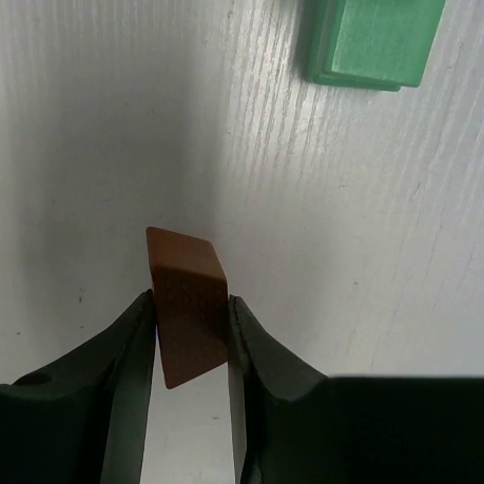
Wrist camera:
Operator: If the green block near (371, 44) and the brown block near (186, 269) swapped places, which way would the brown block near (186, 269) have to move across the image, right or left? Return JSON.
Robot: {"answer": "right"}
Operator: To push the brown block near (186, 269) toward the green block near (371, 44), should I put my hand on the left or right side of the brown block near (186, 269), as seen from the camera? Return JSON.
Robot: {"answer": "left"}
